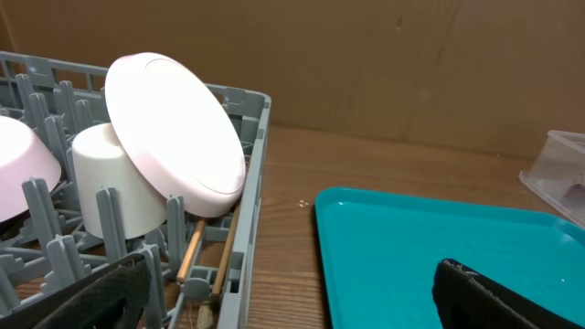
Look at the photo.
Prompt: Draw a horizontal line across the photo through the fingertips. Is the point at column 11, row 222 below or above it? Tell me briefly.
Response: In the photo, the point at column 11, row 222 is above the fingertips.

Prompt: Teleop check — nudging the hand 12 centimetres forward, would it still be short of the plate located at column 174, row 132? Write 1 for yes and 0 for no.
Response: 1

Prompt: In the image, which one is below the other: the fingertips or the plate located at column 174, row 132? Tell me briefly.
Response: The fingertips appear below the plate located at column 174, row 132 in the image.

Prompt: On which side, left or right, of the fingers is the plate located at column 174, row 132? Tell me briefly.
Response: That's left.

